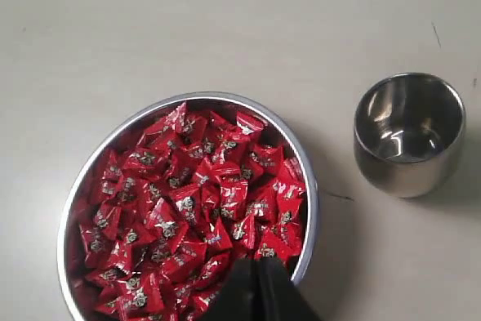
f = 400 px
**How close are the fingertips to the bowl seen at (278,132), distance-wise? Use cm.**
22.4 cm

